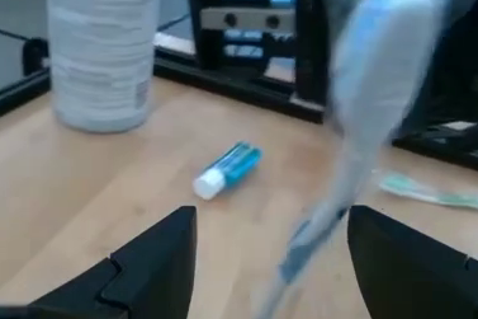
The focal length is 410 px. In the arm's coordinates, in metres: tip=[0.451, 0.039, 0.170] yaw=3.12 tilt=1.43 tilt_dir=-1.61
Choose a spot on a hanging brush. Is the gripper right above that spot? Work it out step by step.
Hanging brush: at (356, 132)
Going straight down, the gripper lands: below the picture
Gap right in the picture ≈ 0.014 m
Gap up in the picture ≈ -0.003 m
Picture right, in the arm's axes = (cos(yaw), sin(yaw)) = (cos(3.12), sin(3.12)) = (-1.000, 0.022)
Picture up, in the arm's axes = (-sin(yaw), cos(yaw)) = (-0.022, -1.000)
Move = gap right * picture right + gap up * picture up = 0.014 * (-1.000, 0.022) + (-0.003) * (-0.022, -1.000) = (-0.014, 0.003) m
Target = tip + move = (0.451, 0.039) + (-0.014, 0.003) = (0.437, 0.042) m
Length of the move = sqrt((-0.014)^2 + 0.003^2) = 0.014 m
Lined up (within 0.02 m)? 0.014 < 0.02, so yes
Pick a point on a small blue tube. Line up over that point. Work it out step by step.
Small blue tube: at (228, 167)
Going straight down, the gripper lands: below the picture
Gap right in the picture ≈ 0.008 m
Gap up in the picture ≈ 0.250 m
Picture right, in the arm's axes = (cos(yaw), sin(yaw)) = (cos(3.12), sin(3.12)) = (-1.000, 0.022)
Picture up, in the arm's axes = (-sin(yaw), cos(yaw)) = (-0.022, -1.000)
Move = gap right * picture right + gap up * picture up = 0.008 * (-1.000, 0.022) + 0.250 * (-0.022, -1.000) = (-0.013, -0.250) m
Target = tip + move = (0.451, 0.039) + (-0.013, -0.250) = (0.438, -0.211) m
Length of the move = sqrt((-0.013)^2 + (-0.250)^2) = 0.250 m
Already lined up (within 0.02 m)? 0.250 >= 0.02, so no
